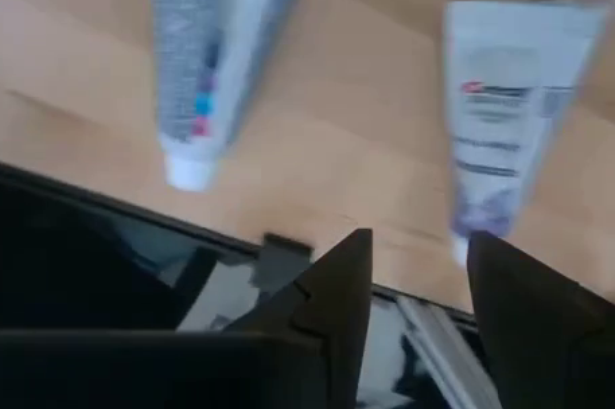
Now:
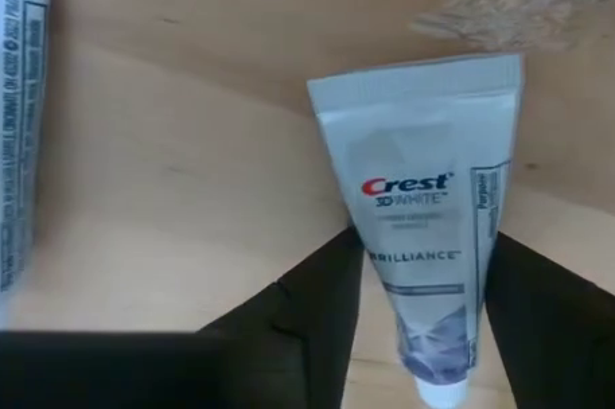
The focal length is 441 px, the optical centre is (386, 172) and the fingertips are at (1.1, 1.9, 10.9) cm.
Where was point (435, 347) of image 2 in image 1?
[484, 214]
